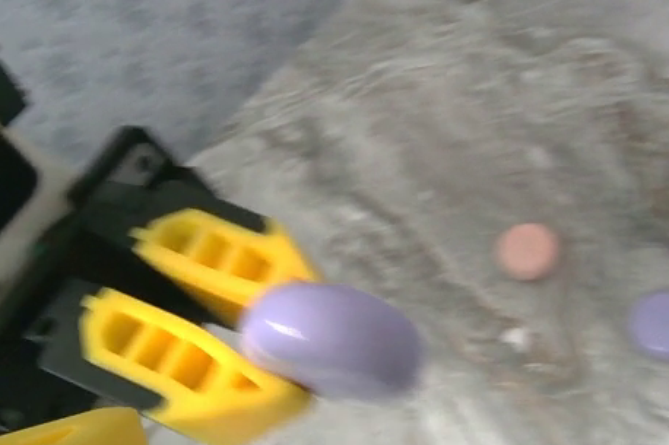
Which side of the pink disc at 528,250 is its near side to the gripper, right or left, as the camera sees it? -> left
To carry something from the purple disc at 666,323 over to the pink disc at 528,250, which direction in the camera image does the arm travel, right or left? -> left
Is a right pan the correct fix for the purple disc at 666,323 being off-centre? -> yes
